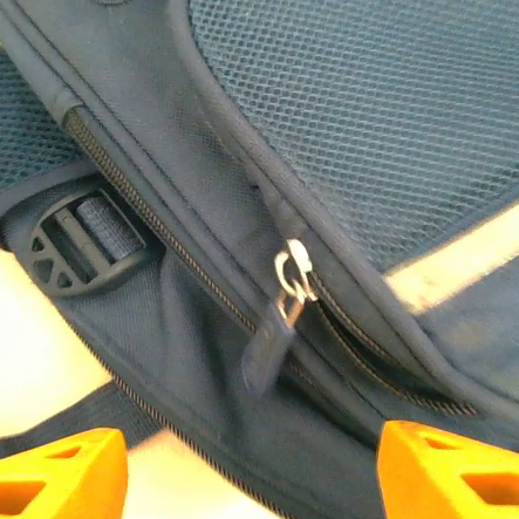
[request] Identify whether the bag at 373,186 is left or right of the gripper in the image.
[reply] right
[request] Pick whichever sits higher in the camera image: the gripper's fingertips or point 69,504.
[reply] the gripper's fingertips
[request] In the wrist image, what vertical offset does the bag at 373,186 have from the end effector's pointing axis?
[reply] 47mm up
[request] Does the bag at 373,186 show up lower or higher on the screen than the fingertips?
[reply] higher
